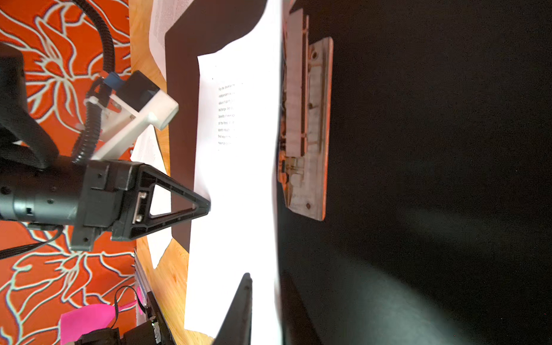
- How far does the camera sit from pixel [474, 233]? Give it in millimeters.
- Looks like 78 mm.
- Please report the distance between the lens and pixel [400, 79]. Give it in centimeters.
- Close to 9.1 cm.
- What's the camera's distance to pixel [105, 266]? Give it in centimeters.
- Maybe 59.5 cm.
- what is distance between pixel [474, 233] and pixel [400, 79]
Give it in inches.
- I get 2.5 in.
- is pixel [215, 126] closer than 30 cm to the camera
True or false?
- True
